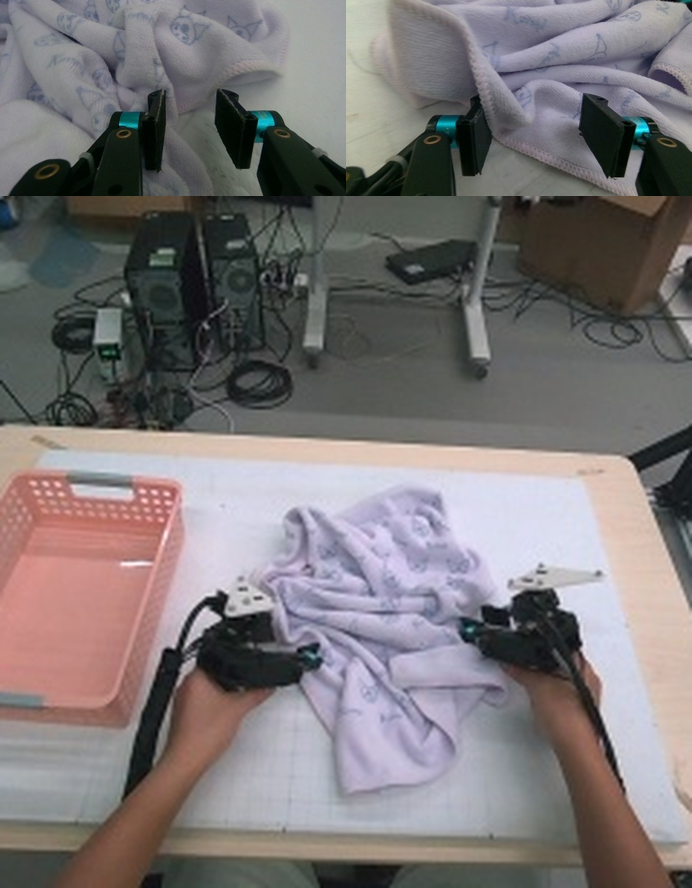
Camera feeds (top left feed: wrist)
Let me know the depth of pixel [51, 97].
0.117 meters

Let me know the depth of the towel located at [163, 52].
0.113 meters

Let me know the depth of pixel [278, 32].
0.142 meters

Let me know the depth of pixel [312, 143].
0.102 meters

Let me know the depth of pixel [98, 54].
0.130 meters

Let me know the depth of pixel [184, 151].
0.089 meters

